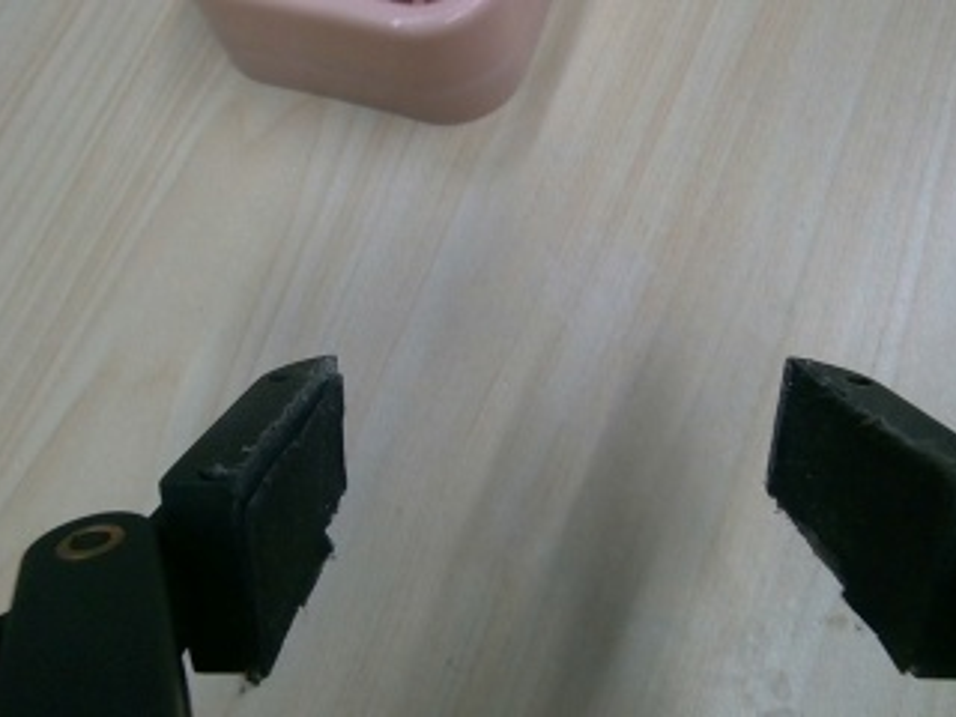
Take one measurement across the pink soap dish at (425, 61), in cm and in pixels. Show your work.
Physical span ≈ 7.7 cm
Edge pixels: (234, 61), (527, 61)
Span in pixels = 527 - 234 = 293 px
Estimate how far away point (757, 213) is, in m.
0.154
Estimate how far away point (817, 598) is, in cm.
13.8
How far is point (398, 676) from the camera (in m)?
0.143
